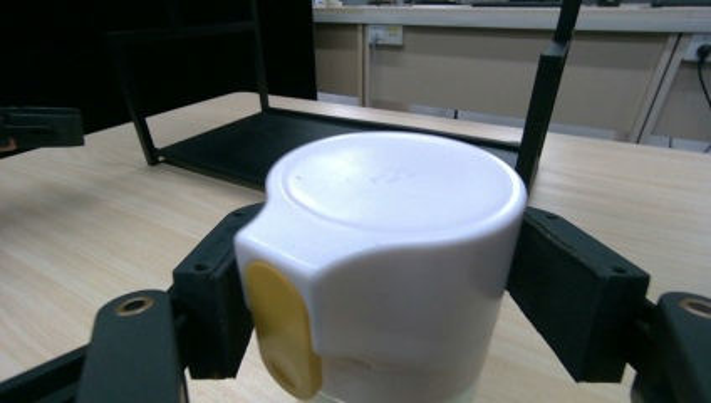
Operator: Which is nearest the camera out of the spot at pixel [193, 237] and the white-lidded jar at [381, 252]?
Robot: the white-lidded jar at [381, 252]
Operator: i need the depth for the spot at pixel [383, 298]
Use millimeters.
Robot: approximately 62 mm
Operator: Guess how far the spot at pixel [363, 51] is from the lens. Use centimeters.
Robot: approximately 172.9 cm
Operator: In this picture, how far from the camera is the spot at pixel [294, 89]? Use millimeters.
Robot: approximately 1429 mm
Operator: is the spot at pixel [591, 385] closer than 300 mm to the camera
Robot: yep
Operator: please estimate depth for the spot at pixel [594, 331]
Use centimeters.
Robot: approximately 6.7 cm
